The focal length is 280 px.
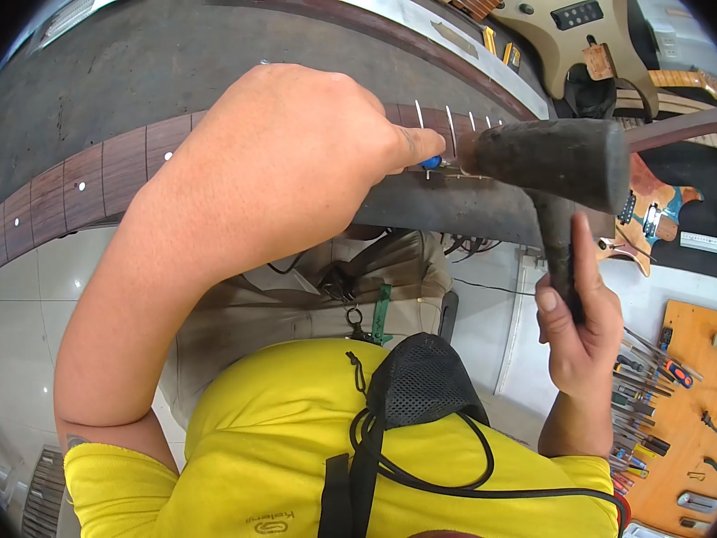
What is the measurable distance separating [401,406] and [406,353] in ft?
0.22

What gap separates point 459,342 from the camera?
3.350ft

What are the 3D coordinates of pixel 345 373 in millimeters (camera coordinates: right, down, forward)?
(-15, 117, 295)

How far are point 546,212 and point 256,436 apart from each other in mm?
274

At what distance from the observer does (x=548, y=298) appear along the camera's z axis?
0.542 feet

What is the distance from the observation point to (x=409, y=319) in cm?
48.7

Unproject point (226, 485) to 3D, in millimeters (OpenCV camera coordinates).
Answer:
(-99, 157, 139)

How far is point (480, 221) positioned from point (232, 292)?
1.117ft

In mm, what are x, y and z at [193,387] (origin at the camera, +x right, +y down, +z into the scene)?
(-230, 162, 308)

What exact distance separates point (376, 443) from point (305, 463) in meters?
0.06

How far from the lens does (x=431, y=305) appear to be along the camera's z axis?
52.2 cm

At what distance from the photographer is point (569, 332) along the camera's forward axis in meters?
0.16

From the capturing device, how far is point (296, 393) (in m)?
0.26

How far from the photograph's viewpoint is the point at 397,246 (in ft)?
1.85

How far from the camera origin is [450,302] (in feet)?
3.26

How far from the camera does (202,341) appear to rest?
31.7 centimetres
